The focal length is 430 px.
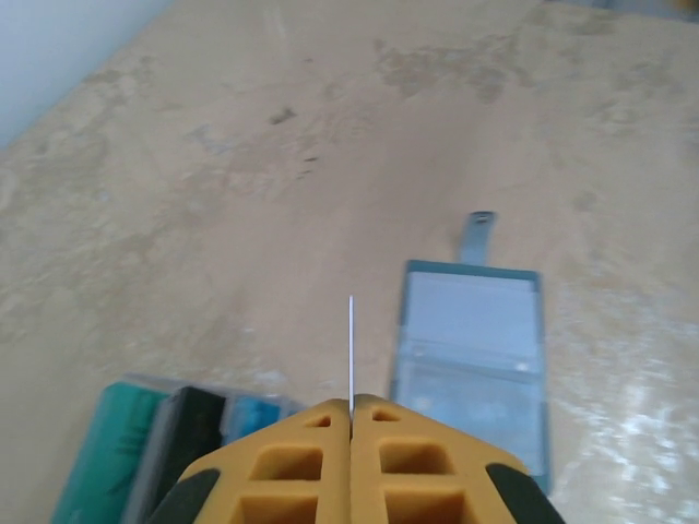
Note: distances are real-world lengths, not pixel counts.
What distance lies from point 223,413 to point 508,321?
210mm

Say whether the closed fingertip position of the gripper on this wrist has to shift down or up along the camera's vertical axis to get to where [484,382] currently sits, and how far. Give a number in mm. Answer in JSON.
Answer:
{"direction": "down", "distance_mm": 51}

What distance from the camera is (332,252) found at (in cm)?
36.6

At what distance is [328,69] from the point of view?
49.7cm

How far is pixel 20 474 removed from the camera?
289mm

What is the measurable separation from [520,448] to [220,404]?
0.633 ft

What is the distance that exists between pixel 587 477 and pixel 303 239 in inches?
10.56

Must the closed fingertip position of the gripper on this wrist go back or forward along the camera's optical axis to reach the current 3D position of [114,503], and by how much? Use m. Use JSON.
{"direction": "forward", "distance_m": 0.130}

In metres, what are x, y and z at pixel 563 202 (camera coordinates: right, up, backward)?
(0.194, 0.051, -0.377)

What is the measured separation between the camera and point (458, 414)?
285 millimetres

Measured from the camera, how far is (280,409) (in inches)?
10.59

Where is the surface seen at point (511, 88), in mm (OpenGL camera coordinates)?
(181, 185, -459)

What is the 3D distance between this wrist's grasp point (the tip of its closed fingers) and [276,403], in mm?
193

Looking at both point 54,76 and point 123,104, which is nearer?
point 123,104

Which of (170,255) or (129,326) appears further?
(170,255)

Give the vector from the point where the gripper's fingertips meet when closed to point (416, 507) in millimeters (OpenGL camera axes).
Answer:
(9, 0, 35)

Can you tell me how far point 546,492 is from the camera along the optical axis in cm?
26.1

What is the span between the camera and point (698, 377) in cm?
29.3

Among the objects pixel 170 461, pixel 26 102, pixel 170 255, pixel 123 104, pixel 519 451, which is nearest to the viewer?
pixel 170 461

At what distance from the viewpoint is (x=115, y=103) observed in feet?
1.613

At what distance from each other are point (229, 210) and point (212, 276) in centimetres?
7.1

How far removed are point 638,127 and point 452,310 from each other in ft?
0.938

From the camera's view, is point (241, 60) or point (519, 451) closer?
point (519, 451)

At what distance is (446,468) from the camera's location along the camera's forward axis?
0.218 ft

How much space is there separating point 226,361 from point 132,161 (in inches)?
9.93

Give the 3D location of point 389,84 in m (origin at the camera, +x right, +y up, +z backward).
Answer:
(0.050, 0.196, -0.476)

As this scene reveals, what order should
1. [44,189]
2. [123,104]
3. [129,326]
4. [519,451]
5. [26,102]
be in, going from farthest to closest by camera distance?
1. [26,102]
2. [123,104]
3. [44,189]
4. [129,326]
5. [519,451]
